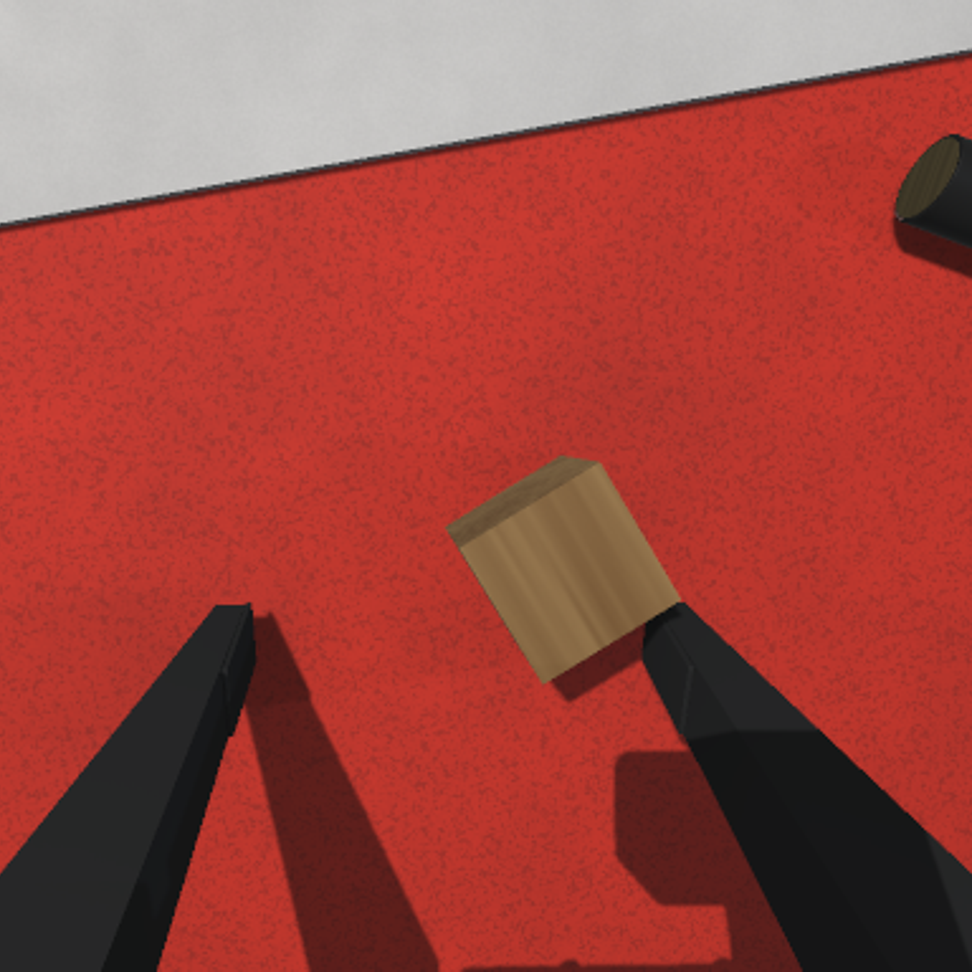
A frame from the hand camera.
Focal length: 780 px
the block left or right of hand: Right.
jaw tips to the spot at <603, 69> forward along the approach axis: 3.9cm.
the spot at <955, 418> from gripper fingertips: 12.5cm.
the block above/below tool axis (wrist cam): Up 2.4cm.
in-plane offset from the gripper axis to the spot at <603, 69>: Right 3.3cm, then up 11.3cm.
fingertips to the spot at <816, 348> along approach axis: 2.7cm.
